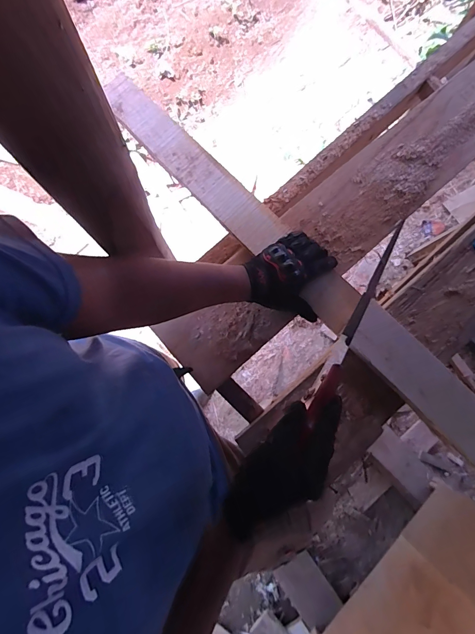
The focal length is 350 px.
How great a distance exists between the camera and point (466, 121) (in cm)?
70.2

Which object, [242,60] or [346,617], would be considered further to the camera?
[242,60]

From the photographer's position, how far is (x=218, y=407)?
54.92 inches

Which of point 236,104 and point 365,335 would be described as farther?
point 236,104

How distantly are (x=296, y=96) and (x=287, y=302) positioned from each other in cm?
210.8

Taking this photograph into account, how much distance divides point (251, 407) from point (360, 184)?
0.49 meters

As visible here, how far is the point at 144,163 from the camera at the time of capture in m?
2.04

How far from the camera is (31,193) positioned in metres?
1.92

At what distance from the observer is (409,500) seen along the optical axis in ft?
3.84

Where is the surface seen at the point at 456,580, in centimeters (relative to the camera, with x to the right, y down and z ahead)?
(50.3, 59.6, 78.3)

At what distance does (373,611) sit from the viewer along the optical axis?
935 mm

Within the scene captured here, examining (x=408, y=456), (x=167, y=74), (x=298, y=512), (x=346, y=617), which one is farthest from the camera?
(x=167, y=74)

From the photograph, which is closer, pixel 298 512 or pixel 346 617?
pixel 298 512

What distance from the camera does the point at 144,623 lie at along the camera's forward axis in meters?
0.28

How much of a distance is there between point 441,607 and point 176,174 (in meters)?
1.09

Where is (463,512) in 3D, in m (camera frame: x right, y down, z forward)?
(0.602, 0.513, 0.899)

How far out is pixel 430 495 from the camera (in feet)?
3.56

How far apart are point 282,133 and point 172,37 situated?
0.90 m

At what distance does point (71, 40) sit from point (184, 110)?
2.22 m

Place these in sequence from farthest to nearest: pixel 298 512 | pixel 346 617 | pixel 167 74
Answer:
1. pixel 167 74
2. pixel 346 617
3. pixel 298 512

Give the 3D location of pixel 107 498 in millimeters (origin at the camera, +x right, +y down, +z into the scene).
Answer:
(-99, 139, 283)

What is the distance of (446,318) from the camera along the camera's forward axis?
0.65 m

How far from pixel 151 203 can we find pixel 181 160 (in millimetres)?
1410
